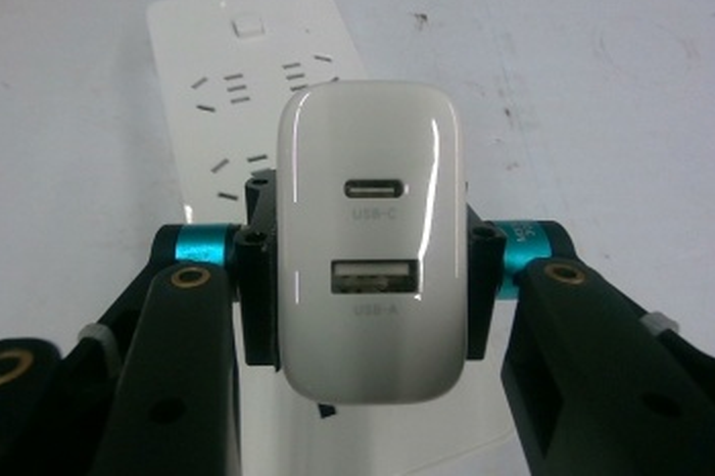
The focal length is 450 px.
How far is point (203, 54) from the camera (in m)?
0.190
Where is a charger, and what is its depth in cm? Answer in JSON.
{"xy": [370, 256], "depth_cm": 7.7}
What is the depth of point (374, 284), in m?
0.077
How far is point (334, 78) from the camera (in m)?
0.188
